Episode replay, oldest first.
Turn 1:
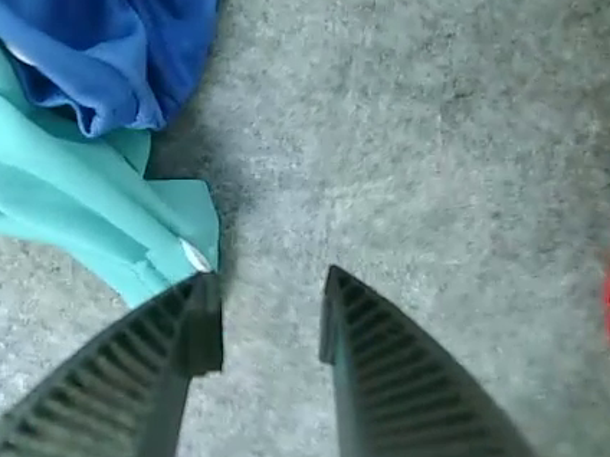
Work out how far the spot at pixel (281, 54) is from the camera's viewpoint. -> 0.232 m
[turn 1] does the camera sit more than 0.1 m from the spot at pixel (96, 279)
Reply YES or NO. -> YES
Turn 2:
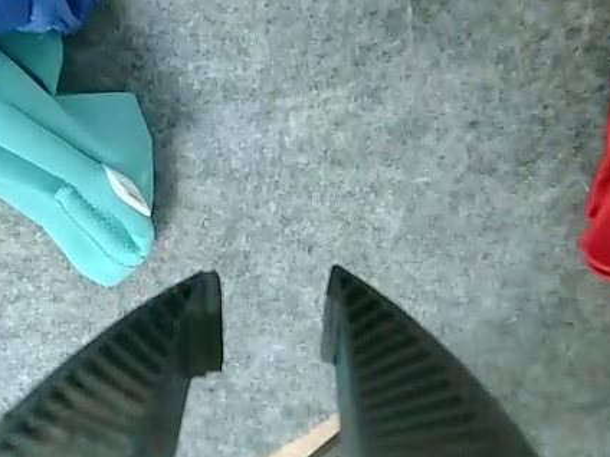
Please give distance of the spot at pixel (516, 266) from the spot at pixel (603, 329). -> 0.040 m
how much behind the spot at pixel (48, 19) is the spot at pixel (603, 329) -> 0.097 m
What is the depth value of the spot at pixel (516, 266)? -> 0.227 m
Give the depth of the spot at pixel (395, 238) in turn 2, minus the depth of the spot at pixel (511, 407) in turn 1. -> -0.036 m
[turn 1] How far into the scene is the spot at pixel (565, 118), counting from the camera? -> 0.234 m
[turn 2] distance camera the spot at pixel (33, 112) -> 0.148 m
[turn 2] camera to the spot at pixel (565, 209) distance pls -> 0.220 m
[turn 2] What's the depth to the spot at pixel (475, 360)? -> 0.239 m
